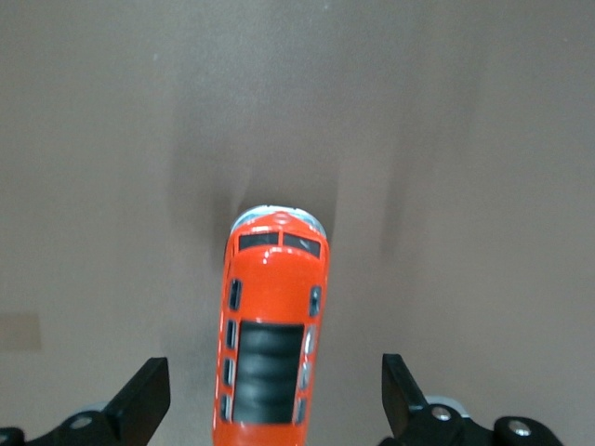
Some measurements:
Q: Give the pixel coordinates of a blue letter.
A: I can't answer that: there isn't a blue letter in the photo.
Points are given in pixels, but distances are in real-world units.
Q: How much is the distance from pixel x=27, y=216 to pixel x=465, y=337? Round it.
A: Best guess: 26 cm.
